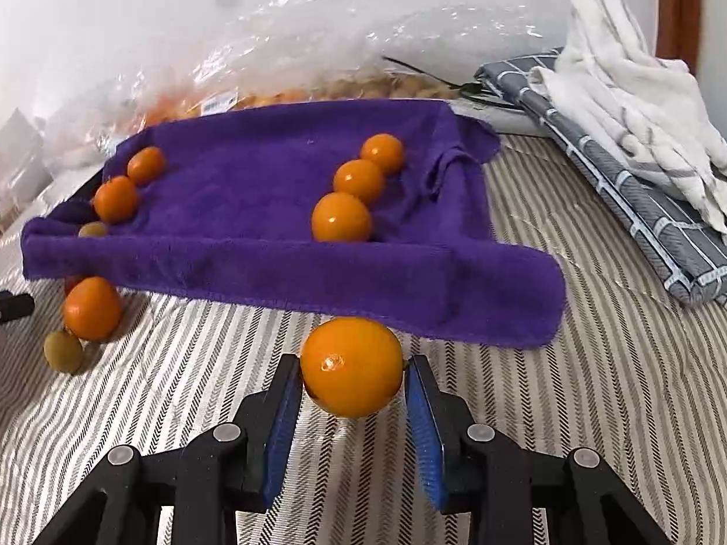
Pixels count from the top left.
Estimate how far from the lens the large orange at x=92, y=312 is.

Maybe 16 cm.

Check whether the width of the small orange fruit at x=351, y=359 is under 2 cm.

nope

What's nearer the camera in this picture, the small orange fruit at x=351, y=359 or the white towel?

The small orange fruit is the nearer one.

